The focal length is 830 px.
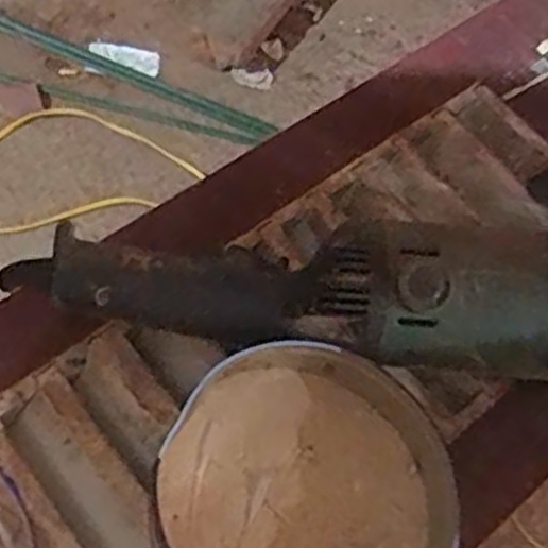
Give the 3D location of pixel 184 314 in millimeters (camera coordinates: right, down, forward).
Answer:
(-49, 22, 451)

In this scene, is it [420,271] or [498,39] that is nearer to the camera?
[420,271]

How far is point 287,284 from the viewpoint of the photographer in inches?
18.05

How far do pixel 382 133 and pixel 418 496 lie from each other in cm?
24.9

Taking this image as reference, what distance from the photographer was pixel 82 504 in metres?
0.460

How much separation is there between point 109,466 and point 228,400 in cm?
7.4

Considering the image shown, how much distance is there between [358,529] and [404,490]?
0.040 metres

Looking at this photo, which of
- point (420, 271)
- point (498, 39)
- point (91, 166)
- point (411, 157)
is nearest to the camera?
point (420, 271)

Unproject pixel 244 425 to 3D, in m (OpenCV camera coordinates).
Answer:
(-0.016, 0.084, 0.466)

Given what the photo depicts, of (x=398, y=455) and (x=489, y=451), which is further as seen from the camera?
(x=489, y=451)

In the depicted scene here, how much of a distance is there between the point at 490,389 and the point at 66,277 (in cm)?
26.1

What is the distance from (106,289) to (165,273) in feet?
0.107

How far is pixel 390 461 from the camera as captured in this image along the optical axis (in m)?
0.474

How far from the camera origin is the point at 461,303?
17.66 inches

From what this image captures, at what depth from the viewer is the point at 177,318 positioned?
45.2cm

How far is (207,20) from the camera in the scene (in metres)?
1.586

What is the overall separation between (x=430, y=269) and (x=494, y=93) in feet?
0.804

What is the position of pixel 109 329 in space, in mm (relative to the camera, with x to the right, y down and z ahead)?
(-96, 33, 487)

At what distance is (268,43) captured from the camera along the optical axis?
1.599m

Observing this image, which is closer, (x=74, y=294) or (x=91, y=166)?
(x=74, y=294)

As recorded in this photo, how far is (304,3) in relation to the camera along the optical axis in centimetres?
169.6

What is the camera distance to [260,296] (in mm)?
456

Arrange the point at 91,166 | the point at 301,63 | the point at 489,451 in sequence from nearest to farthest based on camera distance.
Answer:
the point at 489,451 → the point at 91,166 → the point at 301,63
